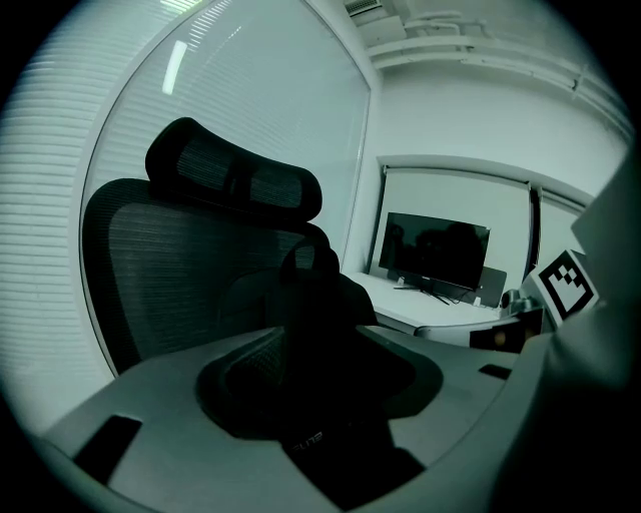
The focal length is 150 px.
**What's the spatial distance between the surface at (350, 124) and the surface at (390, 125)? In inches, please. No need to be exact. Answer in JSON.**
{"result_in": 25}

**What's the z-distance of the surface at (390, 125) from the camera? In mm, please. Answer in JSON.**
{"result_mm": 1094}

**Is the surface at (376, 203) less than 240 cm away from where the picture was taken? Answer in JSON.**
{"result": true}

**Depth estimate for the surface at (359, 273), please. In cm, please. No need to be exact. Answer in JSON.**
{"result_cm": 120}

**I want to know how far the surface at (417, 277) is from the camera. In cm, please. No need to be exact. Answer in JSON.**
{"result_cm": 86}

